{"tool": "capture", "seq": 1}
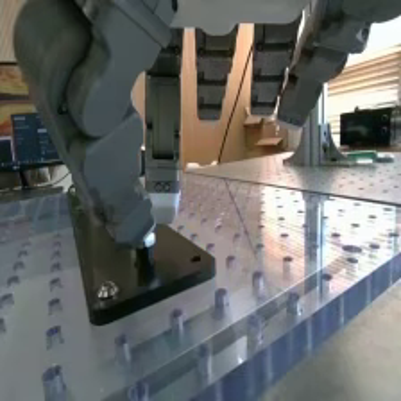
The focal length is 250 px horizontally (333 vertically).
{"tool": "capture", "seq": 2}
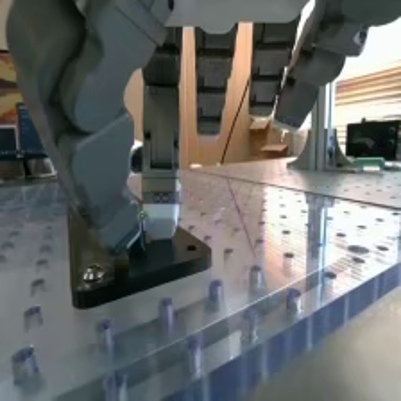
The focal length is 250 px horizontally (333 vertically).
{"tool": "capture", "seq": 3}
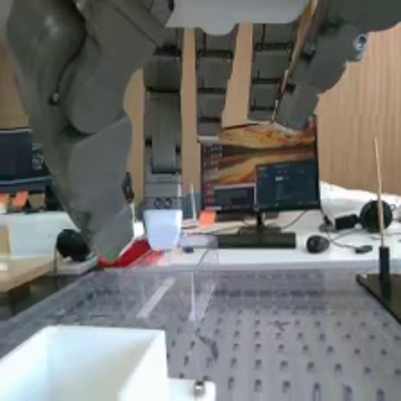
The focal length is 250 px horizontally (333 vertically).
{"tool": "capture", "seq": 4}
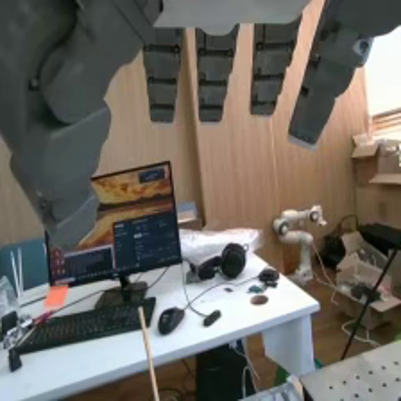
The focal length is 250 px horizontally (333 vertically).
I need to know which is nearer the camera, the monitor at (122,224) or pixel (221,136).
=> The monitor at (122,224)
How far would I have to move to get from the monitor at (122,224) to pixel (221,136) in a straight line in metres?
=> Approximately 1.687 metres
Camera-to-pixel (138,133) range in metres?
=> Approximately 2.548 metres
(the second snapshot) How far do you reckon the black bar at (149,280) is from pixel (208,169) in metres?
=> Approximately 0.459 metres
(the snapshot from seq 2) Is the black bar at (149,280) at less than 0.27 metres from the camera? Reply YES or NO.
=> YES
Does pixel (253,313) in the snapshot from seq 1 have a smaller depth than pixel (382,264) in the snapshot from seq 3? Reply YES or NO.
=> YES
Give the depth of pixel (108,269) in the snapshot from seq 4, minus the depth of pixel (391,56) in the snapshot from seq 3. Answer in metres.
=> -1.280 metres
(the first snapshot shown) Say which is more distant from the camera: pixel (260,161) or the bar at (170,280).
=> Pixel (260,161)
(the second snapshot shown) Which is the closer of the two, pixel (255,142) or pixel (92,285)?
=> Pixel (92,285)
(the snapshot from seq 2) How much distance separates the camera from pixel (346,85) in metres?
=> Approximately 2.494 metres
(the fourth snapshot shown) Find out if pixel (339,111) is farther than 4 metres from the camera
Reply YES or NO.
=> NO
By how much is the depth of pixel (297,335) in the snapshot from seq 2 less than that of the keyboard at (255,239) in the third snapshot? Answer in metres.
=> 0.882 metres
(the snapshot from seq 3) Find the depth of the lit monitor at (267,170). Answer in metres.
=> Approximately 1.098 metres
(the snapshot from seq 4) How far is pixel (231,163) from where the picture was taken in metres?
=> Approximately 2.522 metres
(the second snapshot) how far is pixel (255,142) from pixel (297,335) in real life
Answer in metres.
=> Approximately 3.440 metres
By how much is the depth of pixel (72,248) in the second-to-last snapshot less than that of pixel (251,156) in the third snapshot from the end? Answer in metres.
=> 2.569 metres
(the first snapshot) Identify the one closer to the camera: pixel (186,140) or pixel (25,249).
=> Pixel (25,249)
